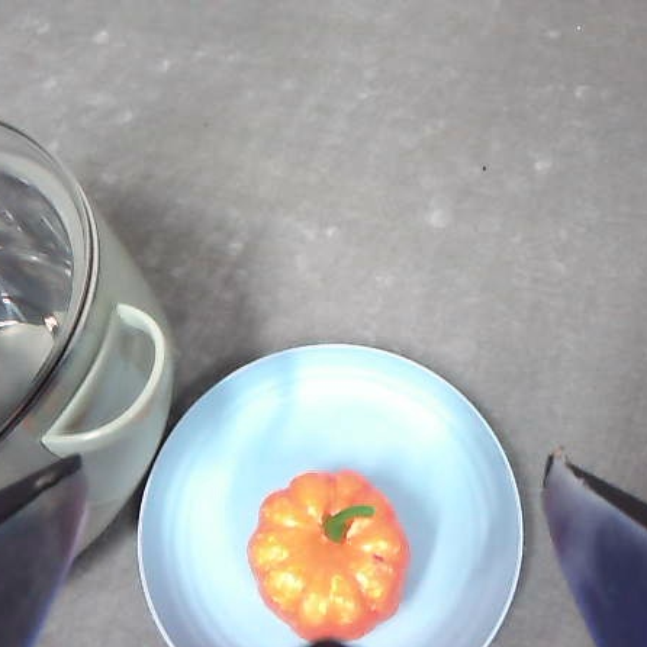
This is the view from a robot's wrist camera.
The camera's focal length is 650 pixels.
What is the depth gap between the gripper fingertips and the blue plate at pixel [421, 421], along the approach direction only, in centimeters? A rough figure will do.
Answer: roughly 22 cm
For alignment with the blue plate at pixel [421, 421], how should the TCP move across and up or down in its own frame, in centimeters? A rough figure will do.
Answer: right: 6 cm, down: 11 cm
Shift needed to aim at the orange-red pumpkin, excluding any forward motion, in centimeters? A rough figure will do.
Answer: right: 1 cm, down: 13 cm
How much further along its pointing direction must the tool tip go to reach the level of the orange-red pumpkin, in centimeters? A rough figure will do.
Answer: roughly 13 cm
